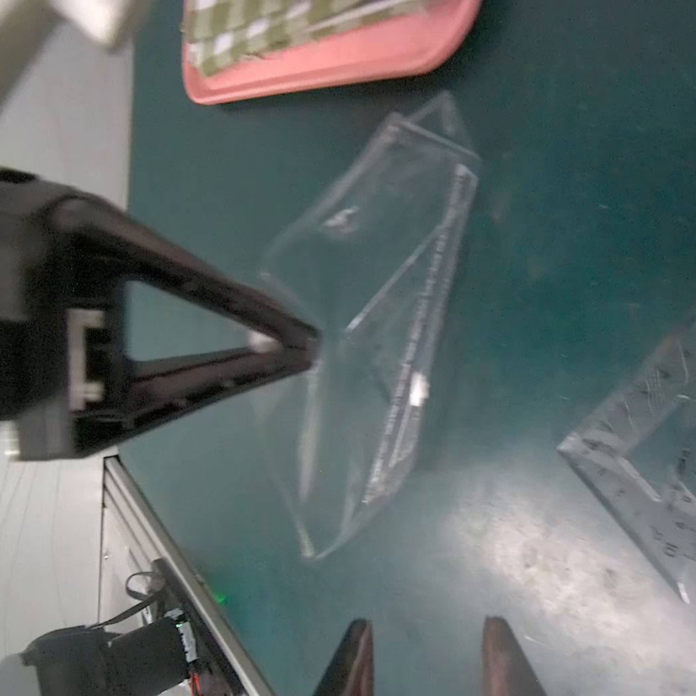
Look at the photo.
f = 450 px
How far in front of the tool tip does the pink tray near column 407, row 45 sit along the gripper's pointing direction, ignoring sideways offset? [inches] 8.9 inches from the fingertips.
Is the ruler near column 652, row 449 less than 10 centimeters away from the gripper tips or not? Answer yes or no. No
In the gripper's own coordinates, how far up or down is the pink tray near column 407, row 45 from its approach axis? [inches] It's 5.3 inches up in the gripper's frame.
